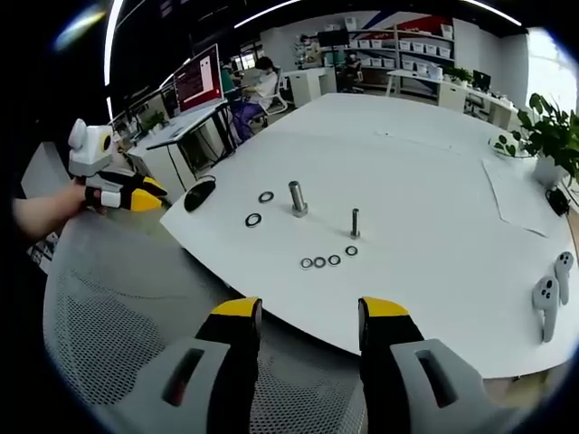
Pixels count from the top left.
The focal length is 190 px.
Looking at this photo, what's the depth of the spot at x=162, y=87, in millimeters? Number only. 2291
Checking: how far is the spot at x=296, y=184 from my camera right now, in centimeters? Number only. 32.2
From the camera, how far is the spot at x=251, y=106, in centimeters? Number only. 210.7
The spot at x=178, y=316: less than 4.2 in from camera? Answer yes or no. no
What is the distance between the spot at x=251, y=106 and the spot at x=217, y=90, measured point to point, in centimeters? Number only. 186.1
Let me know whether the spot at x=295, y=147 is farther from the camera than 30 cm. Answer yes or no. yes
